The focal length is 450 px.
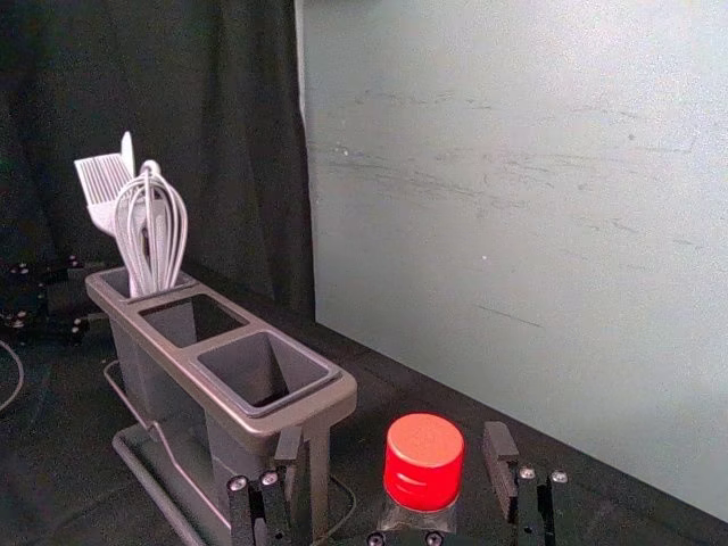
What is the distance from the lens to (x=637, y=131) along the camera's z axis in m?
0.556

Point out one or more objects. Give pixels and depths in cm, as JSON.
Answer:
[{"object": "red cap", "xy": [423, 461], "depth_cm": 16.0}]

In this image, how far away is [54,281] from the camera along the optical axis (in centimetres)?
43.7

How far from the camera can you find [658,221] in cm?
56.8

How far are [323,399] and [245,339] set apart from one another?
7.2 centimetres

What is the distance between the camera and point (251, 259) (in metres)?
1.030

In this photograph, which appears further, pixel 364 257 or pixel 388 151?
pixel 364 257

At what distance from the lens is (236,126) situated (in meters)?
0.904

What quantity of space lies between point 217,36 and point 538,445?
0.857 m

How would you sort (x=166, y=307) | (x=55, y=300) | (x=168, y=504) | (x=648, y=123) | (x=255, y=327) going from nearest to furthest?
(x=255, y=327), (x=166, y=307), (x=168, y=504), (x=55, y=300), (x=648, y=123)

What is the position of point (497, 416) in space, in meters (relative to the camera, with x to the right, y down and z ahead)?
(0.133, 0.141, 0.441)

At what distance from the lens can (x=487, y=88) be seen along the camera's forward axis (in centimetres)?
66.8

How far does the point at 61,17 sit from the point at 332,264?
64.2 centimetres

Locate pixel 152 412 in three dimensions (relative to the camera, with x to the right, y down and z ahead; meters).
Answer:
(-0.157, 0.103, 0.332)

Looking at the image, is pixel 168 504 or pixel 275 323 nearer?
pixel 168 504

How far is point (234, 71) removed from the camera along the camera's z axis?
864 mm

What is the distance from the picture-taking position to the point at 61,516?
326mm

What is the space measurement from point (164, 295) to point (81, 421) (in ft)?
0.717
